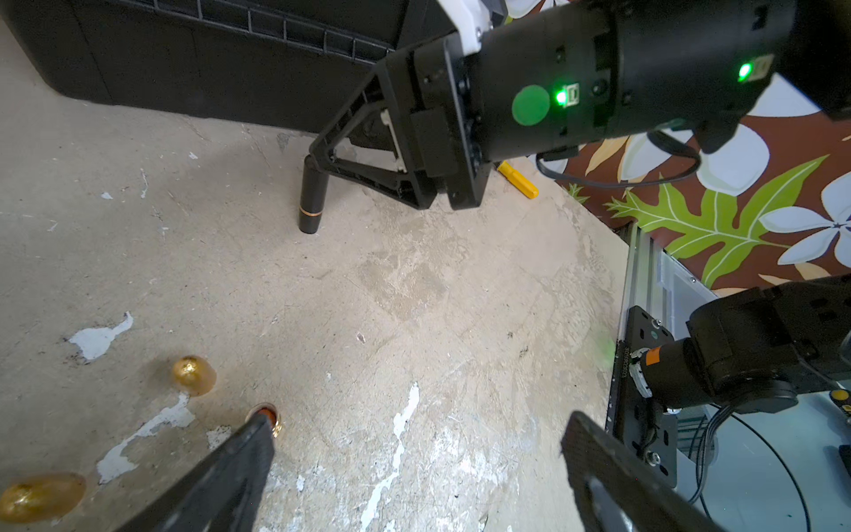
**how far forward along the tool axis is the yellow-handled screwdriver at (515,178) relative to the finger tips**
Approx. 0.404 m

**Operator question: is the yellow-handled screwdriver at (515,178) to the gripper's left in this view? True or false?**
False

